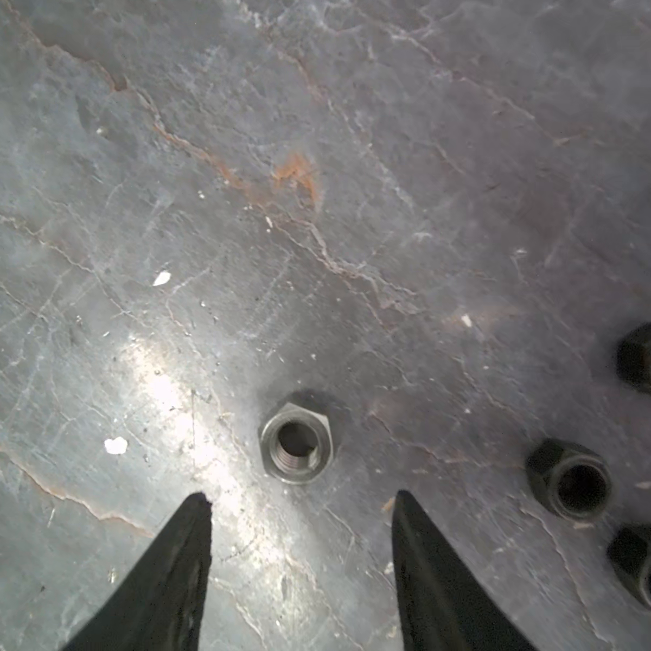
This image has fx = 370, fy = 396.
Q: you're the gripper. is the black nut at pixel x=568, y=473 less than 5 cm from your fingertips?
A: no
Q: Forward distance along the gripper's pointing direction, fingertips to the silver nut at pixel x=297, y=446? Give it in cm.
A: Roughly 3.2 cm.
